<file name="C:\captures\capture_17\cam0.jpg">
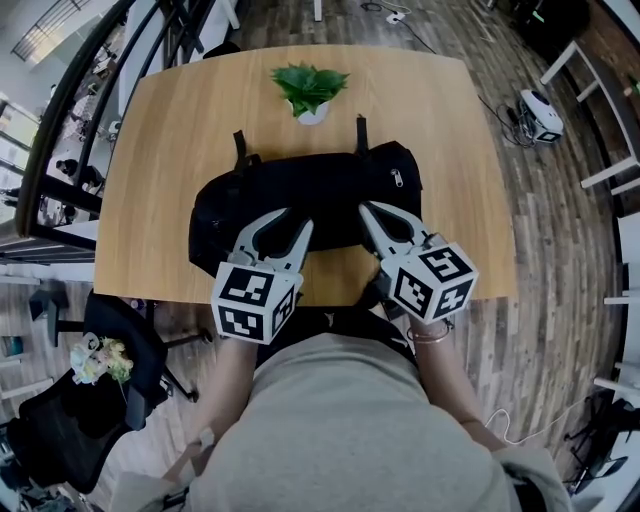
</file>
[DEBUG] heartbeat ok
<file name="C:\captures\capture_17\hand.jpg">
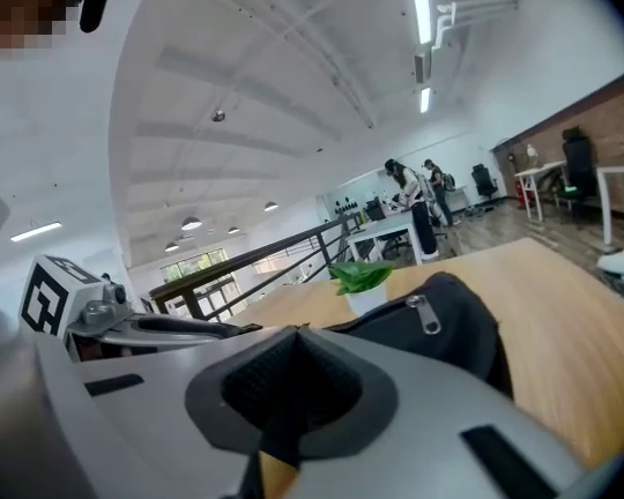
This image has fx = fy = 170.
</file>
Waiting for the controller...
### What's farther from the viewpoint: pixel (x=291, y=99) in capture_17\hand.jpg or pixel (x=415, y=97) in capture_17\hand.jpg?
pixel (x=415, y=97) in capture_17\hand.jpg

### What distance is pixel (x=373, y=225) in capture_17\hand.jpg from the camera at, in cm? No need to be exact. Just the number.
245

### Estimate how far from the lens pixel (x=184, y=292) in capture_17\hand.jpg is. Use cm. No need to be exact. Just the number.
73

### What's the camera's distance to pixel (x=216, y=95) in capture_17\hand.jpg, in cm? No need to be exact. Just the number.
211

